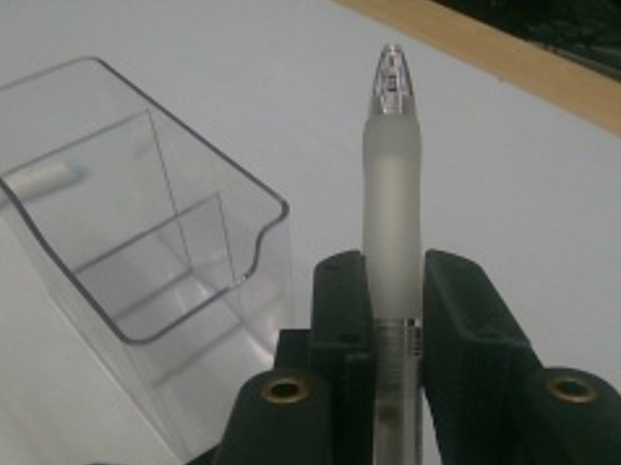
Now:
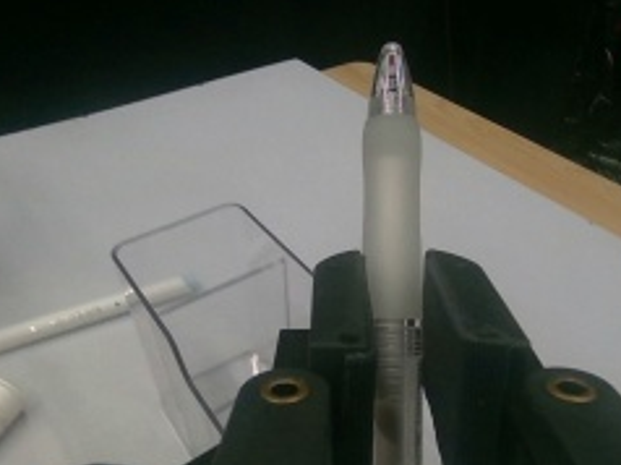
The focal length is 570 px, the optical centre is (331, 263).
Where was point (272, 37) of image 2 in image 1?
out of view
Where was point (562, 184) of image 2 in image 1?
[475, 47]
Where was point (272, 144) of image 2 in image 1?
[163, 21]
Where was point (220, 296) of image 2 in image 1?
[78, 156]
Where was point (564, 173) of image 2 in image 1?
[478, 36]
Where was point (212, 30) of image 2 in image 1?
out of view
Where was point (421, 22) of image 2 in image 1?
out of view
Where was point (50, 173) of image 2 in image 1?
out of view
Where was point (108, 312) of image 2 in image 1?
out of view
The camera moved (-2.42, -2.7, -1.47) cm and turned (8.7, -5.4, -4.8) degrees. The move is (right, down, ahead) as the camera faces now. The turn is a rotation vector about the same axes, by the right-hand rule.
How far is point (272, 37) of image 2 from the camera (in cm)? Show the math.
Match in image 1: out of view, so can't triangulate
Estimated depth ≈ 118.2 cm
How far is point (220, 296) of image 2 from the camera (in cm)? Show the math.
Match in image 1: (78, 156)
Lens distortion: small
With the camera's turn undone = (78, 156) rotated by (-8.7, 5.4, 4.8) degrees = (150, 229)
Disparity in x = 150 - 220 = -70 px
Pixels from centre = 150 - 331 = -181 px
Depth = (focal length · move right - pixels from centre · move ahead) / disparity = (570 · (-2.42) - (-181) · (-1.47)) / (-70) = (-1379.4 - 266.07) / (-70) = -1645.47 / (-70) = 23.5 cm
